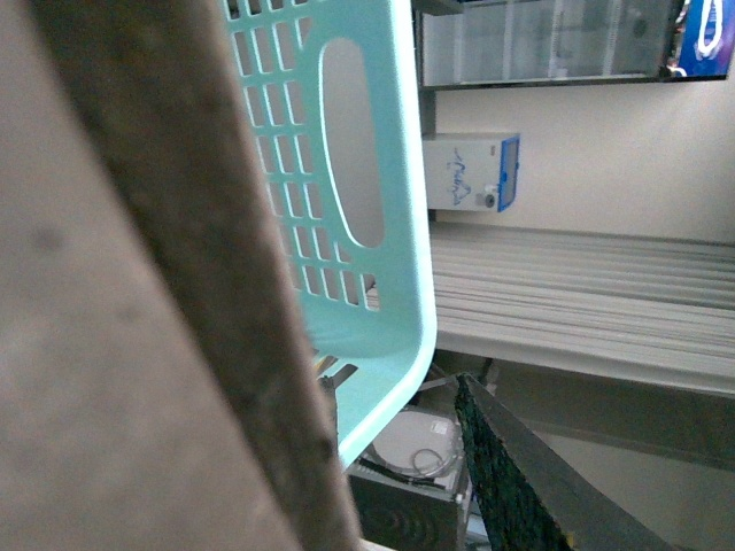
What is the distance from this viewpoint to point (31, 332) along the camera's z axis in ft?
0.164

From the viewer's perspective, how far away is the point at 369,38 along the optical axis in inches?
7.95

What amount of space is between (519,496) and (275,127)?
236 mm

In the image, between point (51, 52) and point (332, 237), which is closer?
point (51, 52)

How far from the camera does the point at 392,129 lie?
21.0 centimetres

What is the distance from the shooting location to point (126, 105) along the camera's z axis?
0.057 m

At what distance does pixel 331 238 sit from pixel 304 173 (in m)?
0.040

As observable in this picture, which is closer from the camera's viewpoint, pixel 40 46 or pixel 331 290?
pixel 40 46

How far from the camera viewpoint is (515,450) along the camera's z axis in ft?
0.243

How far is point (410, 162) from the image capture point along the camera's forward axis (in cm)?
21.6

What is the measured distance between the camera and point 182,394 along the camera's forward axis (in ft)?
0.204

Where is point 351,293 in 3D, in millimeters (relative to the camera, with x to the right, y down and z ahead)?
(-9, 7, 286)

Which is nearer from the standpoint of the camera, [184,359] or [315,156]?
[184,359]

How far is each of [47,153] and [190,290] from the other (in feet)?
0.076

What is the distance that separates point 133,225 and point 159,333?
1.5 cm

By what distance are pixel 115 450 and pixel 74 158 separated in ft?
0.117

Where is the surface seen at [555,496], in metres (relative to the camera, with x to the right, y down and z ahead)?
(0.027, 0.031, 0.065)

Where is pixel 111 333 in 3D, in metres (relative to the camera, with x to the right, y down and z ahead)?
(-0.031, 0.006, 0.056)

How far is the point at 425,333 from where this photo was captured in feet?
0.840

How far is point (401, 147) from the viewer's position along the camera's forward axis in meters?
0.212
